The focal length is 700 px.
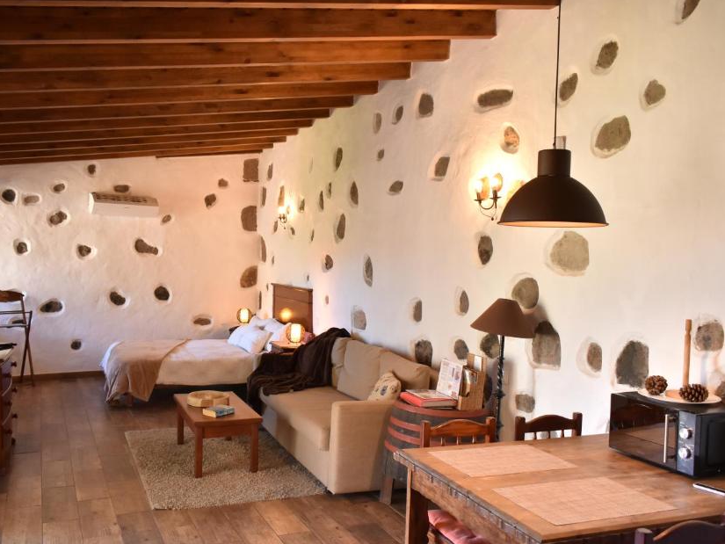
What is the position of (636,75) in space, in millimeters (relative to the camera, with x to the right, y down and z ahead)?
(1199, -862, 3135)

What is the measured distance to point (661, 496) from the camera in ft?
7.27

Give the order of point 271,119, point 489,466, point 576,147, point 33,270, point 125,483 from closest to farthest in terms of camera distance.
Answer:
point 489,466 < point 576,147 < point 125,483 < point 271,119 < point 33,270

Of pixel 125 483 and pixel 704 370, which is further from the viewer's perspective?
pixel 125 483

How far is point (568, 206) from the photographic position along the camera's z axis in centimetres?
262

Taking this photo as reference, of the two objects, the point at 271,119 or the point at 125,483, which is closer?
the point at 125,483

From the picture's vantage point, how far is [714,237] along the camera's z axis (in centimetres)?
276

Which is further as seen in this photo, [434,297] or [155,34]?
[434,297]

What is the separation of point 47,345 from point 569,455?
6900 millimetres

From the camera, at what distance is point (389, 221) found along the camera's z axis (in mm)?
5377

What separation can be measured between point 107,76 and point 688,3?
3.35 m

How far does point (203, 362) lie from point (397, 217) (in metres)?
2.79

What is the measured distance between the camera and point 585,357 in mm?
3405

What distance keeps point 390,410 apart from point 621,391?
62.5 inches

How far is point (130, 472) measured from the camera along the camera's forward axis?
15.6 feet

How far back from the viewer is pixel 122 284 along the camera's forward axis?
827 centimetres

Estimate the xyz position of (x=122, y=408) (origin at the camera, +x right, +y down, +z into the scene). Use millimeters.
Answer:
(-2302, 1307, 6637)

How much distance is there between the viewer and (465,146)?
4394mm

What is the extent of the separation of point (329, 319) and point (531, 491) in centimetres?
445

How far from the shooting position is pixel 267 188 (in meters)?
8.56

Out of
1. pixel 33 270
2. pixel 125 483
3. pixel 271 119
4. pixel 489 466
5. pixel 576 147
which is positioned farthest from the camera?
pixel 33 270

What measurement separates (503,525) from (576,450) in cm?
81

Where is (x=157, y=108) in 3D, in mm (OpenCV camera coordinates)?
(-1649, -1316, 5612)
